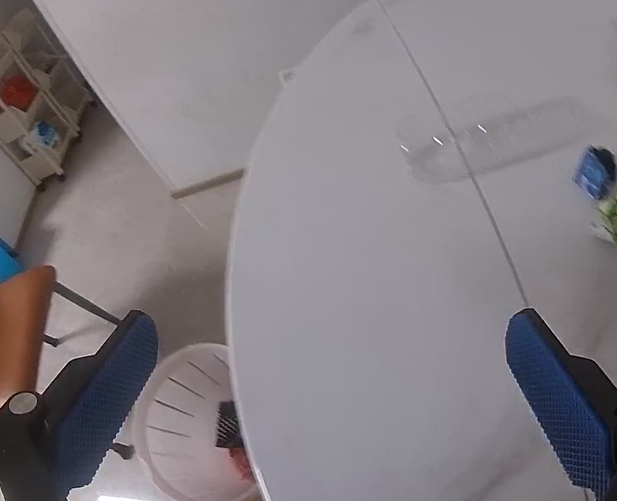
The distance between the lens and the point at (86, 135) is 223 centimeters.
The camera is separated from the point at (380, 495) by 26 centimeters.
The point at (120, 221) is at a depth of 169 centimeters.
The range from the camera to the point at (12, 146) is 186 centimeters.
